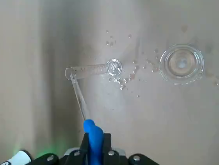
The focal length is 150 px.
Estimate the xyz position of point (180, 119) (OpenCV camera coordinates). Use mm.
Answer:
(221, 116, 472)

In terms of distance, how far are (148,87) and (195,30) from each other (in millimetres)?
208

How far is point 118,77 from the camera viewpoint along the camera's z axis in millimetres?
543

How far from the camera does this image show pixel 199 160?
1.519 feet

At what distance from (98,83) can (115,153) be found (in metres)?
0.48

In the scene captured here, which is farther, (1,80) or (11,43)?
(1,80)

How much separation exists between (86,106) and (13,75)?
494mm

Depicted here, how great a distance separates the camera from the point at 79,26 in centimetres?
58.5

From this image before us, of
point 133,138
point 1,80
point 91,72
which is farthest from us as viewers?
point 1,80

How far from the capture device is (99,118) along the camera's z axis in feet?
1.99

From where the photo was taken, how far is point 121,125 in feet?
1.85

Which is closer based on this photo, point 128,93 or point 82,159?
point 82,159

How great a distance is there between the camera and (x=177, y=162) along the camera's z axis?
0.49 m

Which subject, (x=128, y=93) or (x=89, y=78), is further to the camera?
(x=89, y=78)

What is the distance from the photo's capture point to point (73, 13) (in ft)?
1.93

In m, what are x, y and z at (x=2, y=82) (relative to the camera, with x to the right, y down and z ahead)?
(-0.629, -0.002, 0.871)

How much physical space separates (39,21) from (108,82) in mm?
425

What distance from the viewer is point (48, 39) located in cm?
66.3

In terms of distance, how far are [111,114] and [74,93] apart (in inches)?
7.40

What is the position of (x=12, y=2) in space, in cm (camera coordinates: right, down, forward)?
(-47.1, -38.7, 73.4)

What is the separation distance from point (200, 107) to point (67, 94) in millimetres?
506

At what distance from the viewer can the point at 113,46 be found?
535 millimetres

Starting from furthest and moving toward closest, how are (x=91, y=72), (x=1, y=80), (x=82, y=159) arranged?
(x=1, y=80) → (x=91, y=72) → (x=82, y=159)
